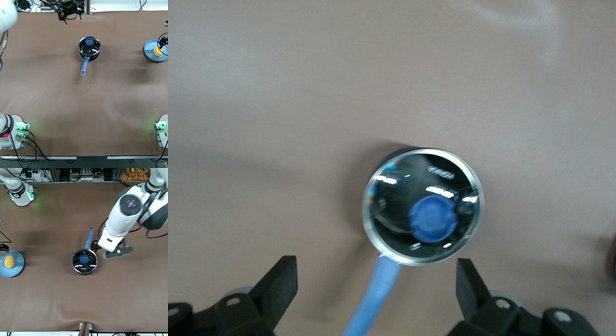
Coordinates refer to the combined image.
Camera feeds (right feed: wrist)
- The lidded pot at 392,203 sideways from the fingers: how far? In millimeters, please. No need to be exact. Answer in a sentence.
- The left/right gap between the gripper fingers and the lidded pot at 392,203 measures 7 mm right.
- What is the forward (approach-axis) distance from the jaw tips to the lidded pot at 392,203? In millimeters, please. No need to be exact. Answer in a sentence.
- Counting only the direction the gripper points, the lidded pot at 392,203 is ahead of the jaw tips by 237 mm.
